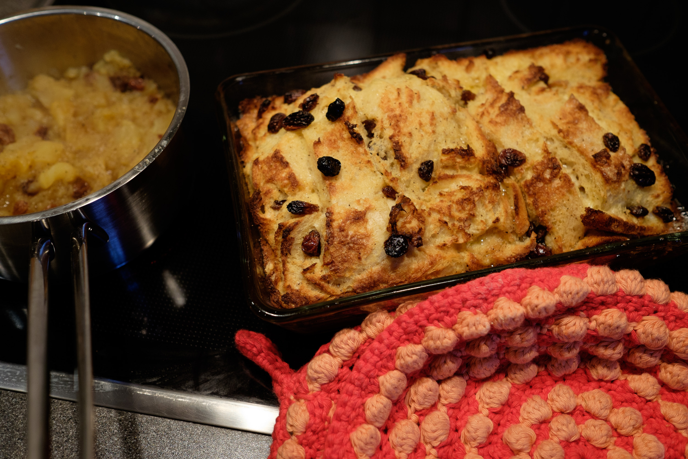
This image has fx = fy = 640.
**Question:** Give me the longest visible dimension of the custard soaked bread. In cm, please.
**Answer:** 27.0cm end to end.

